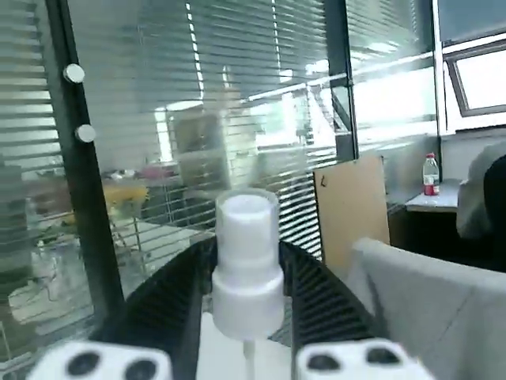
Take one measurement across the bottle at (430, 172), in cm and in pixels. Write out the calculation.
Real span ≈ 20.0 cm
Edges: (430, 153), (430, 195)
Span in the image = 195 - 153 = 42 px
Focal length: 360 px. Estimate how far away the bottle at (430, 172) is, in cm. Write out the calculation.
Distance = focal length × real span / span in the image = 360 × 20.0 / 42 = 171.4 cm
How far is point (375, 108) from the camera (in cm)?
139.0
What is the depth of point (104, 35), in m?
0.657
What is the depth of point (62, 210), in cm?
63.1
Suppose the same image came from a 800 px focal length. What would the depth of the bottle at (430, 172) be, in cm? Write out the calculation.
Distance = focal length × real span / span in the image = 800 × 20.0 / 42 = 381.0 cm
